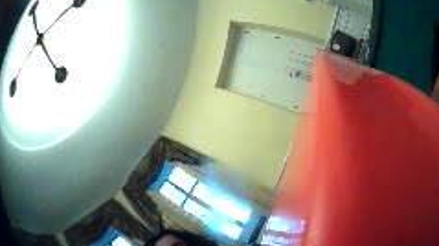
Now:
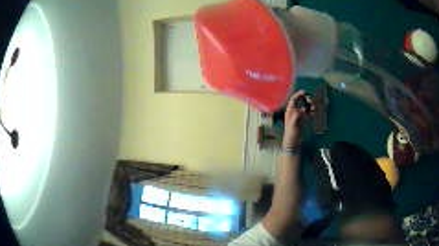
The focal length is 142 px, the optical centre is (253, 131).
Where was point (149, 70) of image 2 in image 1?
[216, 66]
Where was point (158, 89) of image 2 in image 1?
[219, 85]
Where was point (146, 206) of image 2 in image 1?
[169, 185]
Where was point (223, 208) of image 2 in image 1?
[240, 215]
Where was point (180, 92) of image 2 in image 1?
[239, 94]
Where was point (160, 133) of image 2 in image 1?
[209, 125]
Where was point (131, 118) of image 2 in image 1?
[186, 103]
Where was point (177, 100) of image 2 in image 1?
[234, 99]
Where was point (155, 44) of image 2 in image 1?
[227, 44]
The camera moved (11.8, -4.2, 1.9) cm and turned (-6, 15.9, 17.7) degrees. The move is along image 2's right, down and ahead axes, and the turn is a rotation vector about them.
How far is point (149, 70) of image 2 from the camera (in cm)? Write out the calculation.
In image 1: (216, 66)
Lens distortion: too large to triangulate
Depth by eye: about 226.4 cm
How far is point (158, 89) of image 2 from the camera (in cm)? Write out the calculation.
In image 1: (219, 85)
Lens distortion: too large to triangulate
Depth by eye: about 247.2 cm
